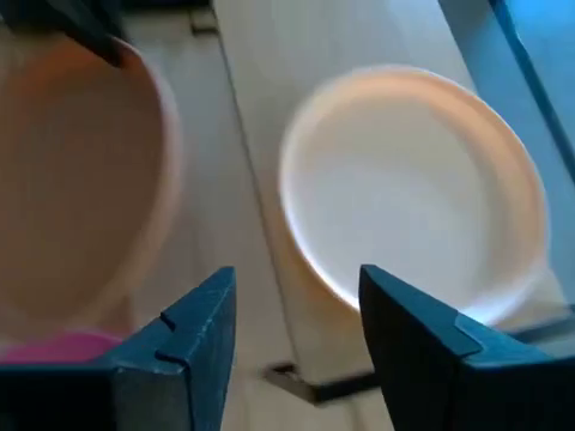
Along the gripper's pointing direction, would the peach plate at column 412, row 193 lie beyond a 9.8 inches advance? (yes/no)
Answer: no
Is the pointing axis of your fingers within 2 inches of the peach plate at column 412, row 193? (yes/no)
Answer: no
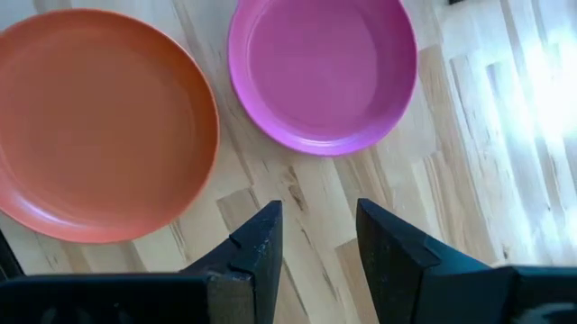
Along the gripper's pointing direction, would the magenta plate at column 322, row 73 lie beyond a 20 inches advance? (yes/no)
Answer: no
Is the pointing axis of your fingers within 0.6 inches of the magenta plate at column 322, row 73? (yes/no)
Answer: no
